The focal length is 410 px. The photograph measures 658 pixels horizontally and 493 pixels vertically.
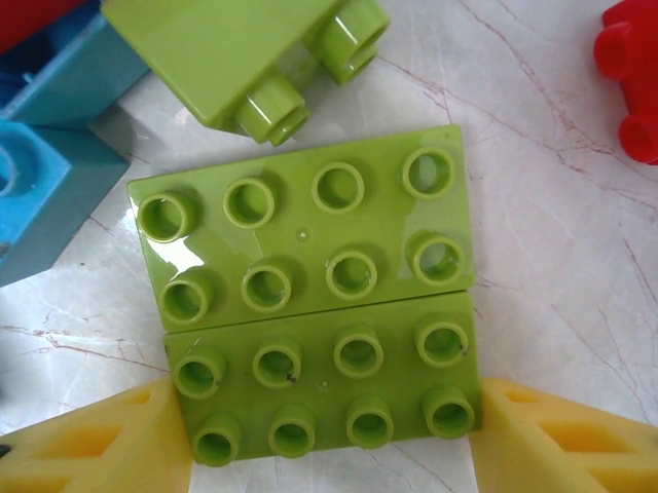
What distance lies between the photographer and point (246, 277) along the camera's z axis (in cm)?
7.5

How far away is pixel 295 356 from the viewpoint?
78 mm

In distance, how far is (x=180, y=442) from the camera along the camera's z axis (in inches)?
2.90

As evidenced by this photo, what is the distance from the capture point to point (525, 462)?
2.37 inches

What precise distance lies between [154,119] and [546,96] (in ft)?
0.260

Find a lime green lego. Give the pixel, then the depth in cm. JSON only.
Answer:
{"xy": [324, 385], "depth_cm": 8.3}

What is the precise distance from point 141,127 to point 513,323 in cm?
9.1

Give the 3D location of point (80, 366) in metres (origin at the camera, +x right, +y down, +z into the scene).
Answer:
(-0.058, 0.028, 0.095)

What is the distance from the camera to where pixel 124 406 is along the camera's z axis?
0.250 ft

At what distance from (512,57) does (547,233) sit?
1.44 inches

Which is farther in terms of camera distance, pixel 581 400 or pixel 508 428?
pixel 581 400

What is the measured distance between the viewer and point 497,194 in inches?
3.31

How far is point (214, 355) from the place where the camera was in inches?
3.18

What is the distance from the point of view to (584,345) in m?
0.091

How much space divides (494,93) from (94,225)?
0.289 ft

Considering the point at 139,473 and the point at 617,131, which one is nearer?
the point at 139,473

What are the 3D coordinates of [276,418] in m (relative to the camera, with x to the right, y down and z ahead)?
(-0.010, 0.035, 0.083)
